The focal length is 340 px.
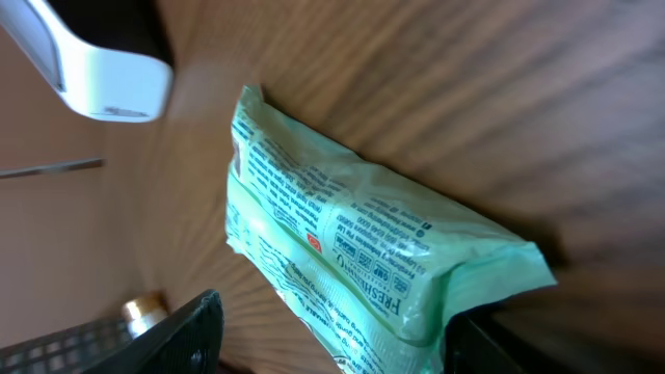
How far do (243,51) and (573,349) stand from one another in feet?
0.51

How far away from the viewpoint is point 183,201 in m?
0.28

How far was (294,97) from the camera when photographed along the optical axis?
12.9 cm

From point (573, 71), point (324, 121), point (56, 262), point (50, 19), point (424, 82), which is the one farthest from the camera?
point (56, 262)

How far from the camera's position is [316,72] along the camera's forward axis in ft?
0.38

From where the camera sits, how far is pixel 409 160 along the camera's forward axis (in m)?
0.09

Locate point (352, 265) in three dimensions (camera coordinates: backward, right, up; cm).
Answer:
(-9.4, 0.7, -2.2)

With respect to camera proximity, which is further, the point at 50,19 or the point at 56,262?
the point at 56,262

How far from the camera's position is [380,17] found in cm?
9.1

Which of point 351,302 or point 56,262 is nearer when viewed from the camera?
point 351,302

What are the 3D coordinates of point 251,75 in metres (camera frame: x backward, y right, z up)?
(-0.150, -0.034, 0.049)

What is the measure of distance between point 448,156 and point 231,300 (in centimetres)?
19.9

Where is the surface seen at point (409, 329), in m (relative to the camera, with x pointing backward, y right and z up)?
(-0.084, 0.020, -0.036)

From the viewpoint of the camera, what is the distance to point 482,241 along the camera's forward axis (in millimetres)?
73

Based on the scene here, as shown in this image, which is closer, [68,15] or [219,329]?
[219,329]

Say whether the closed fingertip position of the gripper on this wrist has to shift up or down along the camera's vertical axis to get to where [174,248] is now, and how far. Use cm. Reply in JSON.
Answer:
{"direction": "down", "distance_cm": 2.9}

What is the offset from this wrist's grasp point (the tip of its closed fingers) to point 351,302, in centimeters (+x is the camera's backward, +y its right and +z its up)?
(-0.4, 0.7, 0.0)

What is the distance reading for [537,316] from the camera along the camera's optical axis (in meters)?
0.08

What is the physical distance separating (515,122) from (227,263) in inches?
7.79

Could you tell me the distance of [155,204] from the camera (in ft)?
1.18

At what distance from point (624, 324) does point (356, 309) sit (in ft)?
0.20

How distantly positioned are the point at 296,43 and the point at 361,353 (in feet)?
0.35

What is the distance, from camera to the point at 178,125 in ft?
0.80

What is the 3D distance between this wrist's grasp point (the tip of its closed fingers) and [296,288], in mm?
29

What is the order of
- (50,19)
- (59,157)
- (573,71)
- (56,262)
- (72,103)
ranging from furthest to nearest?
(56,262) → (59,157) → (72,103) → (50,19) → (573,71)

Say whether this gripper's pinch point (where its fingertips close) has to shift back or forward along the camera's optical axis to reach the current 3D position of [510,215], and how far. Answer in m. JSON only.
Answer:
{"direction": "back", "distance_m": 0.019}
